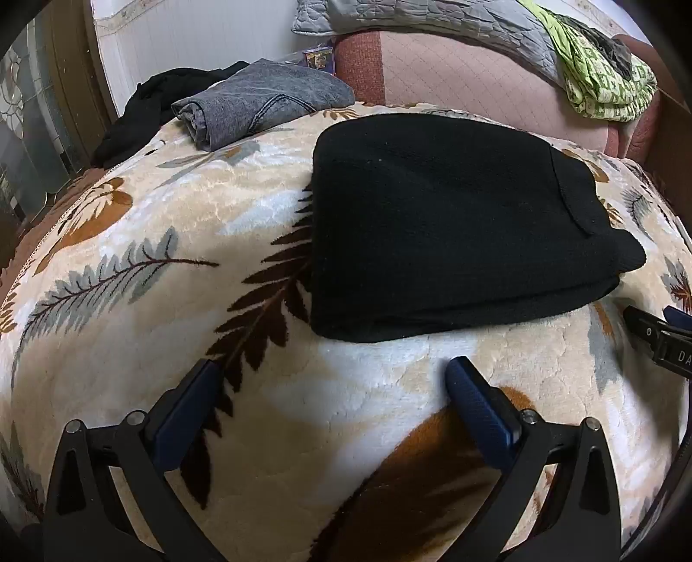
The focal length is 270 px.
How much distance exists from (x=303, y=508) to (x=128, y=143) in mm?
573

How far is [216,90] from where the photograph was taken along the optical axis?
1.117ft

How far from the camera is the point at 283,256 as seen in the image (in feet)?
0.50

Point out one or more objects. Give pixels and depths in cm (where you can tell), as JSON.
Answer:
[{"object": "grey quilt", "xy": [432, 21]}, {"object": "pink quilted cushion", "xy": [467, 73], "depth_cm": 35.7}, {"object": "black pants", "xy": [450, 225]}, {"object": "dark garment", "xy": [143, 113], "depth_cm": 36.0}, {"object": "green patterned cloth", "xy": [606, 82]}, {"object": "leaf-patterned blanket", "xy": [129, 241], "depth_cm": 16.7}]

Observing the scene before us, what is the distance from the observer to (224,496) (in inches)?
2.83

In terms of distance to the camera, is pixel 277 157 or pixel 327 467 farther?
pixel 277 157

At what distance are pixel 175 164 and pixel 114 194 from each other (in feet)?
0.29

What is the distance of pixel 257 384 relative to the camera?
0.10 meters

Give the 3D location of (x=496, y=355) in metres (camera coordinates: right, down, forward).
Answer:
(0.079, 0.035, 0.107)

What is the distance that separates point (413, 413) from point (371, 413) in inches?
0.68

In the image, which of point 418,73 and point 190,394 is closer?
point 190,394

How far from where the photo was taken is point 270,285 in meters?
0.14

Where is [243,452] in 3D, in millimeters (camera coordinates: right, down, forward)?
(-35, 67, 85)

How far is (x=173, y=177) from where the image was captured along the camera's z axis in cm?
24.2

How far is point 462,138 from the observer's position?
0.445ft

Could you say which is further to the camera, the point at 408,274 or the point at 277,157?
the point at 277,157

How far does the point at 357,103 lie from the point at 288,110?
0.20 m

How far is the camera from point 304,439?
0.294 feet
